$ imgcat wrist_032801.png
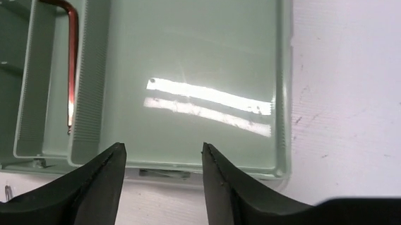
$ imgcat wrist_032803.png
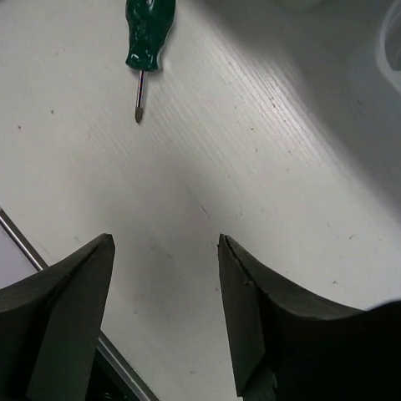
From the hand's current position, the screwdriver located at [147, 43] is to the left.
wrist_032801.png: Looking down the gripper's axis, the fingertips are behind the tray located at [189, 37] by 5 in.
